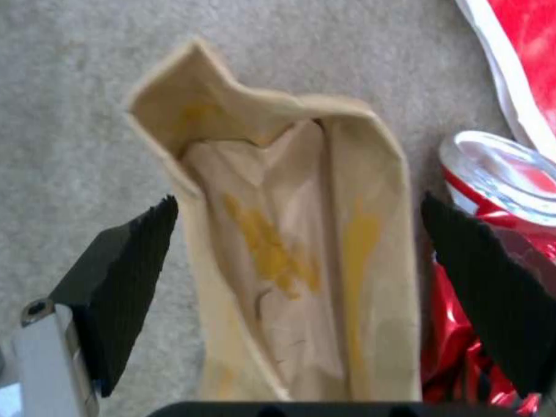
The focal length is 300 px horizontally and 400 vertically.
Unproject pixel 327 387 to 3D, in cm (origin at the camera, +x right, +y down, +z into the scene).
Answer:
(3.0, 8.2, 18.1)

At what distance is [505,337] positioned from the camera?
0.270ft

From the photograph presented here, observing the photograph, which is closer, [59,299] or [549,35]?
[59,299]

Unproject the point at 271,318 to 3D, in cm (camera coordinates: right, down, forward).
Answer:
(-0.4, 5.0, 18.0)

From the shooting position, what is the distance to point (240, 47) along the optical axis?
15.7cm

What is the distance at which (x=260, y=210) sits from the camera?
0.17m

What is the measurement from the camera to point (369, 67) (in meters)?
0.15

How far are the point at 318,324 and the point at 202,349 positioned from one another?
0.231 feet

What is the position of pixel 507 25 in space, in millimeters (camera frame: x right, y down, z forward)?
(106, -63, 137)

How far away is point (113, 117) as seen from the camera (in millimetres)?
163

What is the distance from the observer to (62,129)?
161 mm

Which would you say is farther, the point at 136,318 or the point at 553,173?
the point at 553,173

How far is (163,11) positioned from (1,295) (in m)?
0.16

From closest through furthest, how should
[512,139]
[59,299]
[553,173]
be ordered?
[59,299] → [553,173] → [512,139]

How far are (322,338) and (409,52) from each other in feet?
0.42

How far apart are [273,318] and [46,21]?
172 millimetres

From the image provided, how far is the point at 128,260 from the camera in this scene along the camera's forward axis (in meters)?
0.09

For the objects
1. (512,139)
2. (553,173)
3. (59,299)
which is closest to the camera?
(59,299)

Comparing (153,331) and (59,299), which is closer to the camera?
(59,299)

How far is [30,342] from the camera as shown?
0.06 meters

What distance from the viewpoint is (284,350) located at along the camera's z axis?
0.18 m

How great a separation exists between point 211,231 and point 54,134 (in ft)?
0.31

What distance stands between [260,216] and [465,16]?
12.6 centimetres
